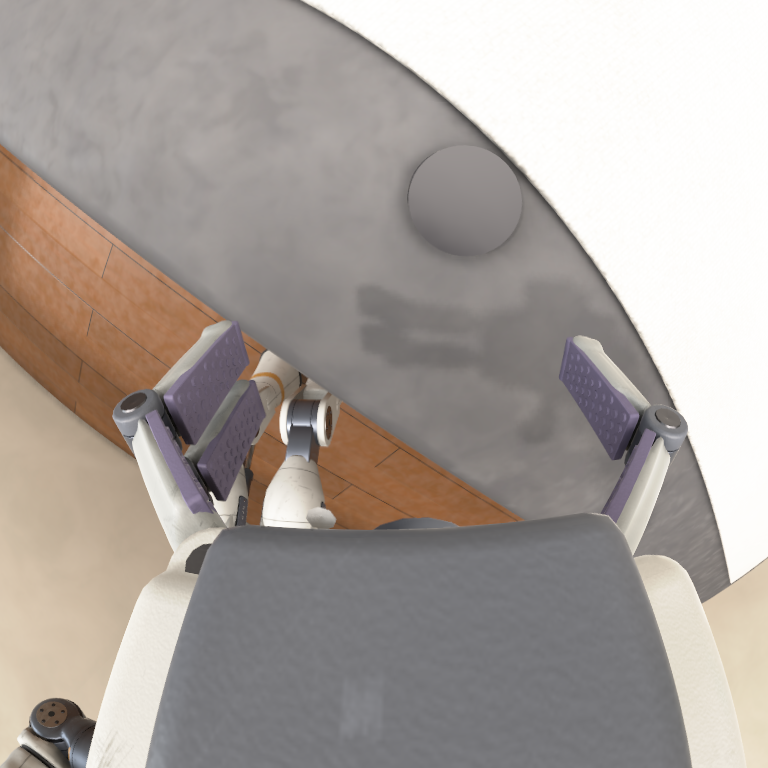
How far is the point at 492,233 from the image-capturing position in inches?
6.87

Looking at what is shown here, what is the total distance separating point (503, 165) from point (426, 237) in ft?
0.187

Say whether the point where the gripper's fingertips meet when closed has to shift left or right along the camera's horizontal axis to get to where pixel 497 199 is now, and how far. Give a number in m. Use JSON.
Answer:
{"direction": "right", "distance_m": 0.050}

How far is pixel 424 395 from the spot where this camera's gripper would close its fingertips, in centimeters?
12.4

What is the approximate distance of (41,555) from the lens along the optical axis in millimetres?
813

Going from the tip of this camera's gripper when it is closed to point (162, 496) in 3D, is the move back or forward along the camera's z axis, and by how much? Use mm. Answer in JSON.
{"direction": "back", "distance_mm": 73}

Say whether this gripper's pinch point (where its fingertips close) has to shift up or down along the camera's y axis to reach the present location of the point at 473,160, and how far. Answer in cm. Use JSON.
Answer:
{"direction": "up", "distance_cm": 10.4}

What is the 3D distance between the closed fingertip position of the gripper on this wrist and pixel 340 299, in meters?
0.100

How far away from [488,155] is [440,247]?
0.056 metres

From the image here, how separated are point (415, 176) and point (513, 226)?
5.8 cm

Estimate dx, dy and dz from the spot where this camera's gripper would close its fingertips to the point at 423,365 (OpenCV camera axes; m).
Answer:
(0.018, -0.004, 0.107)

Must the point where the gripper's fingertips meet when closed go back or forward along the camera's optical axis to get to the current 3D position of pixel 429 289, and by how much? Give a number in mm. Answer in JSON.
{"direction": "forward", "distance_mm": 77}

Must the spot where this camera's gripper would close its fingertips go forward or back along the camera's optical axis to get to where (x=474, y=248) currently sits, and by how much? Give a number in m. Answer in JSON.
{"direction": "forward", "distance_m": 0.048}

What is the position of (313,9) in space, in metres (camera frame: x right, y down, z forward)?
(-0.037, -0.199, 0.115)

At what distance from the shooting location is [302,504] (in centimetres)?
55.0

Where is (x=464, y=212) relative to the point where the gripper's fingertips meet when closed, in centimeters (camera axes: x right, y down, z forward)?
(3.3, -8.1, 3.7)

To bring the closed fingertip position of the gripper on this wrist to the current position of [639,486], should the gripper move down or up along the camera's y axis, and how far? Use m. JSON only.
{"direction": "down", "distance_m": 0.031}

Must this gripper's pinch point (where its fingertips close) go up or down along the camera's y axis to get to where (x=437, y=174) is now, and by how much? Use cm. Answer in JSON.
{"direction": "up", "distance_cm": 9.7}

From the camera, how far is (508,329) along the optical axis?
0.729ft

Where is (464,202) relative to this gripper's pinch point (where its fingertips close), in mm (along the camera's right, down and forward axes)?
(33, -85, 34)
